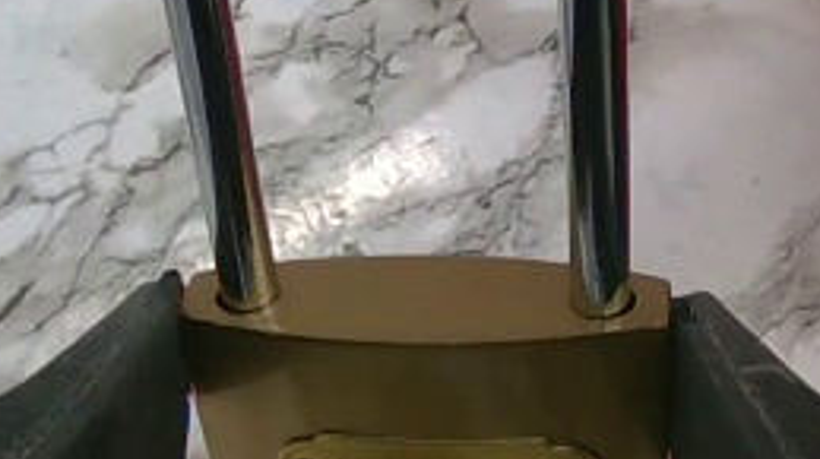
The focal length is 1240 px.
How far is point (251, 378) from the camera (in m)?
0.140
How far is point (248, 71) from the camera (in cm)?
32.8
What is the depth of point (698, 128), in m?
0.383
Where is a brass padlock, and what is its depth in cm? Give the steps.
Location: (435, 425)
Edges: (197, 149), (626, 112)
Apparent size = √((626 − 197)² + (149 − 112)²) = 431 px
Real size ≈ 4.5 cm
Depth = focal length × real size / apparent size = 1240 × 4.5 / 431 = 12.9 cm
